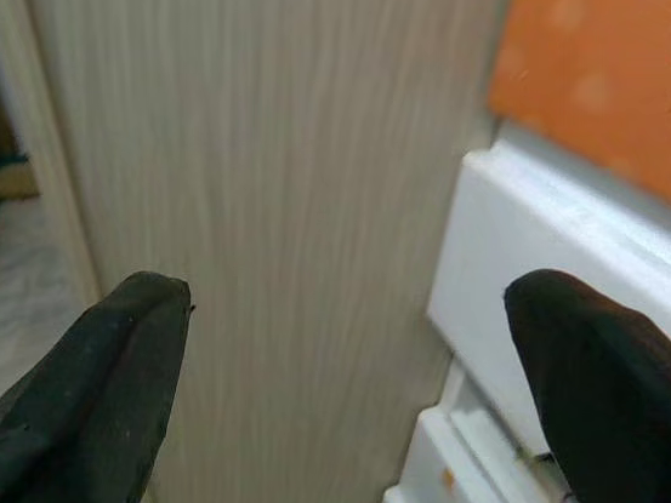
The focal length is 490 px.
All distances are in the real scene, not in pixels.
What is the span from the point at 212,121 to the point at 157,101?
0.030 meters

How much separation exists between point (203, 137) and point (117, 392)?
0.220m

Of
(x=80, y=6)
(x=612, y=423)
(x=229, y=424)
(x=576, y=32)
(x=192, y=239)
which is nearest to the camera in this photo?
(x=612, y=423)

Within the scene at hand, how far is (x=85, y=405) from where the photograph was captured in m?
0.058

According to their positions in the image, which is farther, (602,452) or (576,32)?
(576,32)

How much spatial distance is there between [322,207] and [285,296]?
7.2 cm

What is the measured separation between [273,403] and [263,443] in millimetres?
50

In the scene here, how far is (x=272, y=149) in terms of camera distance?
28.7cm

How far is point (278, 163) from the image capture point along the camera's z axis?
0.962 ft

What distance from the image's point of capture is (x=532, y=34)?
28.3 cm

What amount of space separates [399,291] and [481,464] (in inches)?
7.36

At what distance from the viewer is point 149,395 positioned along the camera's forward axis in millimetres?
78

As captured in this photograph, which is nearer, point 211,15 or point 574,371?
point 574,371

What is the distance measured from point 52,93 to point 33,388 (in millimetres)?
213

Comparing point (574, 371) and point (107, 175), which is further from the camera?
point (107, 175)

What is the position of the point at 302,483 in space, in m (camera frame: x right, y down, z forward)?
(-0.033, 0.234, 0.497)

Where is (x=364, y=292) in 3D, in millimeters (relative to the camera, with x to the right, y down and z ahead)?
(22, 31, 378)

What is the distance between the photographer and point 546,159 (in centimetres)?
29.8

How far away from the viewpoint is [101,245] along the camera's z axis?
0.277m

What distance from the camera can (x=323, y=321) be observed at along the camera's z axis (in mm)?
379

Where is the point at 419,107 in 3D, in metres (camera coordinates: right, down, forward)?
(0.051, -0.088, 0.309)

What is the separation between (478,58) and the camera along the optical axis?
0.304m

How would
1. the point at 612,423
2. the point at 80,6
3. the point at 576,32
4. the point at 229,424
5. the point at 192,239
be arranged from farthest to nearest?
the point at 229,424, the point at 192,239, the point at 576,32, the point at 80,6, the point at 612,423
